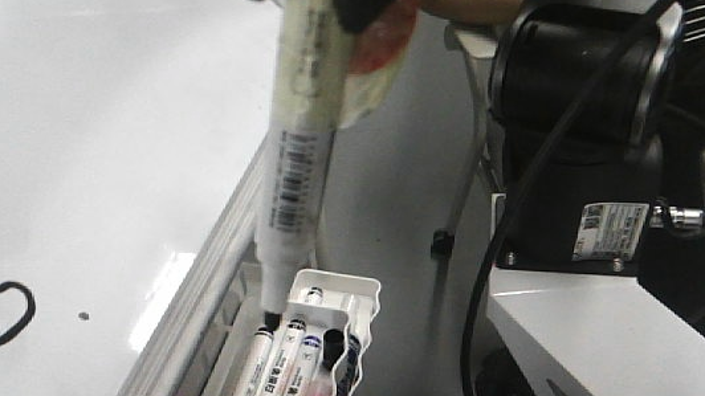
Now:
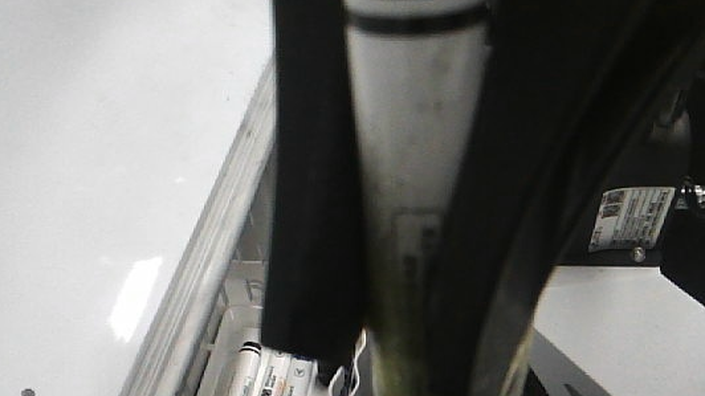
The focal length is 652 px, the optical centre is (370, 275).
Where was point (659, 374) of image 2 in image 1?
[631, 373]
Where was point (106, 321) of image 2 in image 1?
[148, 270]
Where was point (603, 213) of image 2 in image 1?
[585, 225]
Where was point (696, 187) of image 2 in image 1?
[671, 208]
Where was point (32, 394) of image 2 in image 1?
[87, 317]
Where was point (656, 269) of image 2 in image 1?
[633, 279]
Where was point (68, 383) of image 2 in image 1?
[114, 313]
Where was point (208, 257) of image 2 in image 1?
[234, 231]
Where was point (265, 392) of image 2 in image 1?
[275, 371]
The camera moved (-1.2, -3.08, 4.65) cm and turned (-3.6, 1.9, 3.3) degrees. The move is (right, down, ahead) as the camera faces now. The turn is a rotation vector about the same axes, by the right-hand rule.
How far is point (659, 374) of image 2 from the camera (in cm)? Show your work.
Same point in image 1: (631, 373)
Lens distortion: small
Corrected for the turn = (631, 373) rotated by (3.6, -1.9, -3.3) degrees = (609, 316)
Shift in y = 316 − 374 = -58 px
Pixels from centre = 316 − 275 = 41 px
Depth = (focal length × move down − pixels from centre × move ahead) ÷ shift = (652 × (-3.08) − 41 × 4.65) ÷ (-58) = (-2008.16 − 190.65) ÷ (-58) = -2198.81 ÷ (-58) = 37.9 cm
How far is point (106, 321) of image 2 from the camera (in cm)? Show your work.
Same point in image 1: (148, 270)
Lens distortion: small
Corrected for the turn = (148, 270) rotated by (3.6, -1.9, -3.3) degrees = (122, 242)
Shift in y = 242 − 321 = -79 px
Pixels from centre = 242 − 275 = -33 px
Depth = (focal length × move down − pixels from centre × move ahead) ÷ shift = (652 × (-3.08) − (-33) × 4.65) ÷ (-79) = (-2008.16 − (-153.45)) ÷ (-79) = -1854.71 ÷ (-79) = 23.5 cm
